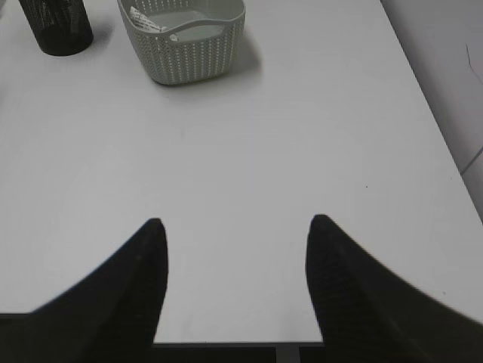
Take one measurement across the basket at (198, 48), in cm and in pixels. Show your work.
True size ≈ 13.2 cm
Edge pixels: (131, 43), (238, 43)
Apparent size = 238 − 131 = 107 px
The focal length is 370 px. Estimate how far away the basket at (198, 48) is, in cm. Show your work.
Depth = focal length × true size ÷ apparent size = 370 × 13.2 ÷ 107 = 45.6 cm
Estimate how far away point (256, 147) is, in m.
0.44
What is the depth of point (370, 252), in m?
0.36
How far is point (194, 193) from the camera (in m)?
0.40
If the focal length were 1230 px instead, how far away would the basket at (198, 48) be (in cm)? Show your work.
Depth = focal length × true size ÷ apparent size = 1230 × 13.2 ÷ 107 = 151.7 cm
